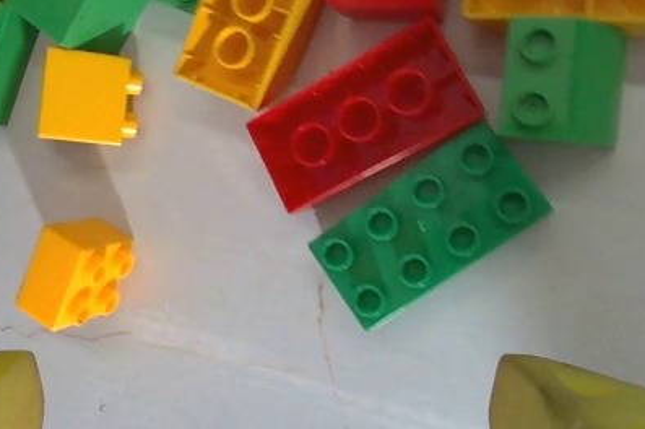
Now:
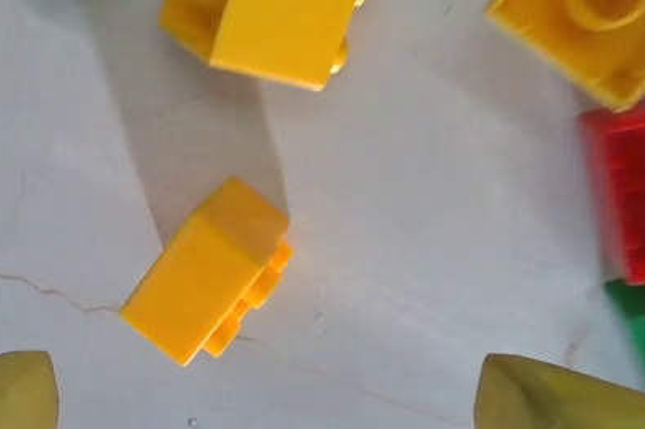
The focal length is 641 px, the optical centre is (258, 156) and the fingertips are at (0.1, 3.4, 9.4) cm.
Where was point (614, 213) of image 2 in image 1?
[269, 172]
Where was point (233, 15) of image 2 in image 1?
[45, 106]
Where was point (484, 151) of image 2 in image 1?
[233, 166]
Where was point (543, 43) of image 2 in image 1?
[208, 84]
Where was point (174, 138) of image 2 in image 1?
[64, 202]
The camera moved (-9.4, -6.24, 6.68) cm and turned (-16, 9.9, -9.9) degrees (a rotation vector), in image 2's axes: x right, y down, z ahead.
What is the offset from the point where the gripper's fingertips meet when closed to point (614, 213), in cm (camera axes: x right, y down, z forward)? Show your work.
Match in image 1: (269, 172)
Lens distortion: small
With the camera's turn undone = (269, 172) rotated by (16, -9.9, 9.9) degrees = (169, -19)
Disparity in x = 169 - 614 = -445 px
Pixels from centre = 169 - 258 = -89 px
Depth = (focal length * move right - pixels from centre * move ahead) / disparity = (641 * (-9.4) - (-89) * 6.68) / (-445) = (-6025.4 - (-594.52)) / (-445) = -5430.88 / (-445) = 12.2 cm
Right of the camera = (x - centre x) * depth / focal length = (614 - 258) * 12.2 / 641 = 6.8 cm
Down from the camera = (y - centre y) * depth / focal length = (213 - 156) * 12.2 / 641 = 1.1 cm
Offset = (right, down, depth) - fingertips = (6.8, 1.1, 12.2) - (0.1, 3.4, 9.4) = (6.7, -2.3, 2.8) cm
If I closed now, would that point be between the fingertips? no
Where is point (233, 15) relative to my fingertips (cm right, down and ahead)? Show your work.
Match in image 1: (45, 106)
Lens distortion: small
With the camera's turn undone = (45, 106) rotated by (16, -9.9, 9.9) degrees = (-78, -148)
Disparity in x = -78 - 233 = -311 px
Pixels from centre = -78 - 258 = -336 px
Depth = (focal length * move right - pixels from centre * move ahead) / disparity = (641 * (-9.4) - (-336) * 6.68) / (-311) = (-6025.4 - (-2244.48)) / (-311) = -3780.92 / (-311) = 12.2 cm
Right of the camera = (x - centre x) * depth / focal length = (233 - 258) * 12.2 / 641 = -0.5 cm
Down from the camera = (y - centre y) * depth / focal length = (15 - 156) * 12.2 / 641 = -2.7 cm
Offset = (right, down, depth) - fingertips = (-0.5, -2.7, 12.2) - (0.1, 3.4, 9.4) = (-0.6, -6.1, 2.8) cm
If I closed now, would that point be between the fingertips? no
